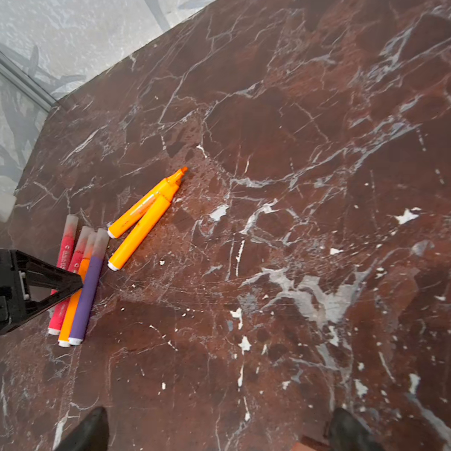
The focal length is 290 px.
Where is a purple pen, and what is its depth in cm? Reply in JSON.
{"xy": [101, 240], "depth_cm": 36.5}
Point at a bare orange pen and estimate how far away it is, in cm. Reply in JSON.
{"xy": [149, 208], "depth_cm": 32.7}
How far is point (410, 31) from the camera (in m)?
0.247
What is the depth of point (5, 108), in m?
0.670
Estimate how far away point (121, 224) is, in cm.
34.8
